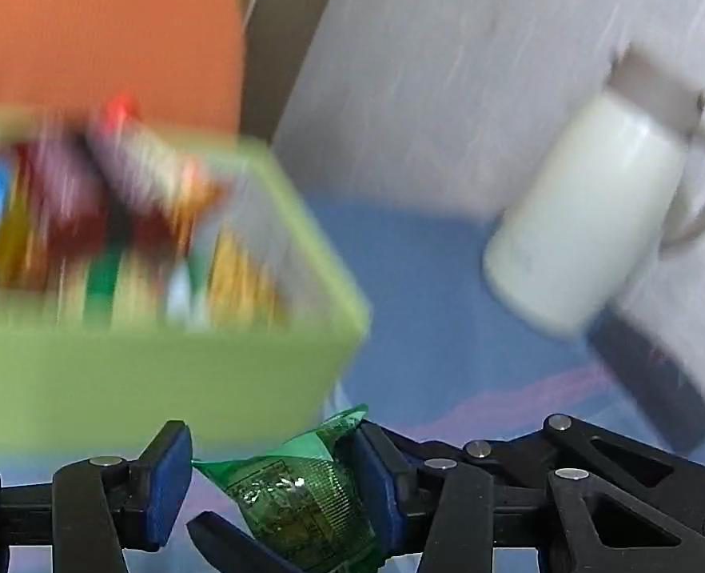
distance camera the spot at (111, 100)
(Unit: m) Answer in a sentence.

The z-distance from the camera to the spot at (111, 100) is 0.629 meters.

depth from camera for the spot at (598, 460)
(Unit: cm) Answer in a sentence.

Seen from the camera, the spot at (598, 460) lies at a depth of 13.8 centimeters.

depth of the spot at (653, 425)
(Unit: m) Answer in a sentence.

The distance between the lens and the spot at (653, 425) is 0.482 meters.

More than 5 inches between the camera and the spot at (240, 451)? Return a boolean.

true

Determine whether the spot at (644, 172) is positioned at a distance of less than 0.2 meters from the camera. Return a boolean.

false

